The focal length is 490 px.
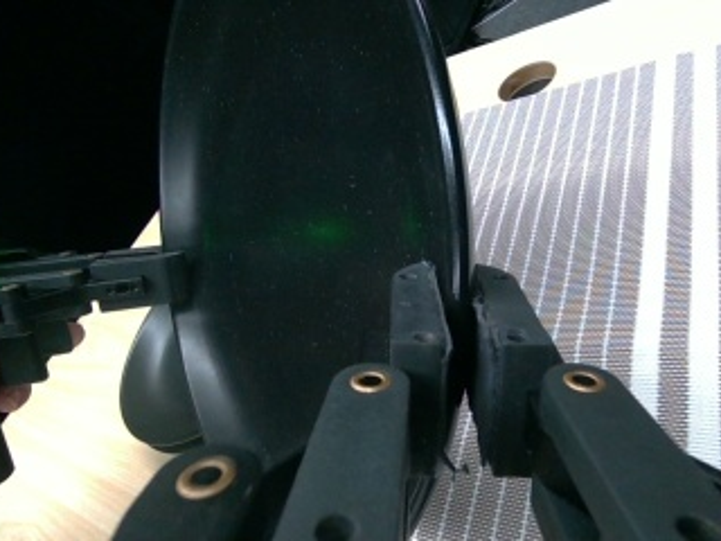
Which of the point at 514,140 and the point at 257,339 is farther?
the point at 514,140

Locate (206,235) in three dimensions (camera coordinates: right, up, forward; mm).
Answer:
(-74, 17, 243)

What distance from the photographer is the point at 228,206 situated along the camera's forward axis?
22.7 cm

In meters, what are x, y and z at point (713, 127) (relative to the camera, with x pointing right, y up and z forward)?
(0.200, 0.081, 0.259)

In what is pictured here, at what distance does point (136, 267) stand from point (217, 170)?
2.31 inches

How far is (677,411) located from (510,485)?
0.078 m

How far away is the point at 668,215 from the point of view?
24.5cm

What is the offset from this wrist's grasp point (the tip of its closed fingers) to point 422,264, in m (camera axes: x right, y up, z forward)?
(-0.004, 0.010, 0.006)

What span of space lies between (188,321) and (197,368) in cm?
2.5

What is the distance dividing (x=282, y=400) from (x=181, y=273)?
8.7 cm

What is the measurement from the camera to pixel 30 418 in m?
0.558

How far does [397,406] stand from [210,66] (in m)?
0.195

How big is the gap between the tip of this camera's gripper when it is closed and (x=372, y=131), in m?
0.062

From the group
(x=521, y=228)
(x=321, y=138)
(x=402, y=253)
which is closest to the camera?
(x=402, y=253)

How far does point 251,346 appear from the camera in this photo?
219 millimetres

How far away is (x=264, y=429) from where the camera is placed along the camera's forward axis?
0.210m

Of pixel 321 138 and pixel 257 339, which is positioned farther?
pixel 257 339

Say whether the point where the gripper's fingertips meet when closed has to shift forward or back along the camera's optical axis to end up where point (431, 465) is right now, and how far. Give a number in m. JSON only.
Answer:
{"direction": "back", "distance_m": 0.032}

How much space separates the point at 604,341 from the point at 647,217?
78 millimetres

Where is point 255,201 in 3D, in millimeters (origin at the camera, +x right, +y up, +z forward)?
(-43, 29, 211)

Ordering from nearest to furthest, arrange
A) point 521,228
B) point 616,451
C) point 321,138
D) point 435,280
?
1. point 616,451
2. point 435,280
3. point 321,138
4. point 521,228

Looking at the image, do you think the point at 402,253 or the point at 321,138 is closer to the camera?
the point at 402,253

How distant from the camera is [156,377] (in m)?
0.382

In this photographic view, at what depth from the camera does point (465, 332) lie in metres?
0.090

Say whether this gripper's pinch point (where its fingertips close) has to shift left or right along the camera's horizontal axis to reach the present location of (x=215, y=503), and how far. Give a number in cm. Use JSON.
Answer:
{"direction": "left", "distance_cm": 3.5}

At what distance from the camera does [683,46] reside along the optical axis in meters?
0.309

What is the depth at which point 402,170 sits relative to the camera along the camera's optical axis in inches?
5.24
